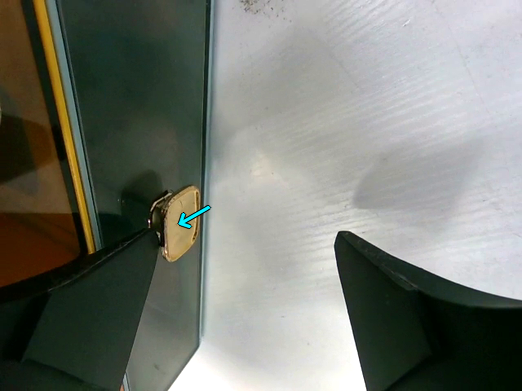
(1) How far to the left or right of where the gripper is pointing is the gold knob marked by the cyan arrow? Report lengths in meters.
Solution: About 0.034 metres left, I think.
